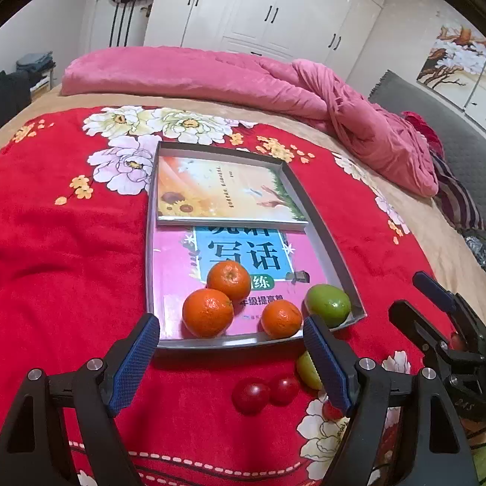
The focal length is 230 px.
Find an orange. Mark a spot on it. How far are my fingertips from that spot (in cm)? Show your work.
Where the fingertips would meet: at (233, 316), depth: about 13.1 cm
Orange: at (208, 311), depth: about 16.9 cm
Ahead = object depth - fingertip depth = 16.9 - 13.1 = 3.8 cm
Right of the fingertips: about -1.9 cm
Down from the fingertips: about 0.7 cm
Distance = sqrt(ahead^2 + right^2 + down^2) = sqrt(3.8^2 + (-1.9)^2 + 0.7^2) = 4.3 cm
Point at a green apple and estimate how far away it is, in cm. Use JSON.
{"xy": [326, 301], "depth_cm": 21.5}
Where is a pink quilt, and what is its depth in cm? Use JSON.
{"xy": [386, 152], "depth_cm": 56.6}
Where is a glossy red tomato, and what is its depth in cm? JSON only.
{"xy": [251, 393], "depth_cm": 16.6}
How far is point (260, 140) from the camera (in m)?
0.45
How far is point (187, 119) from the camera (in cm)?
42.6
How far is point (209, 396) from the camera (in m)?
0.17
